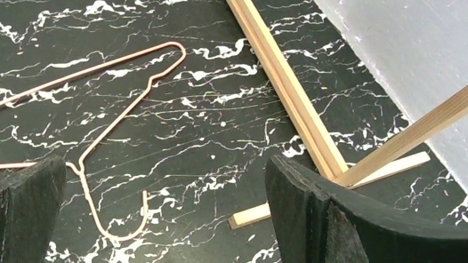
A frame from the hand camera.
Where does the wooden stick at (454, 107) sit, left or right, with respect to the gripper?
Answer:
Right.
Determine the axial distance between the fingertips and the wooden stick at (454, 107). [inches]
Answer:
~3 in.
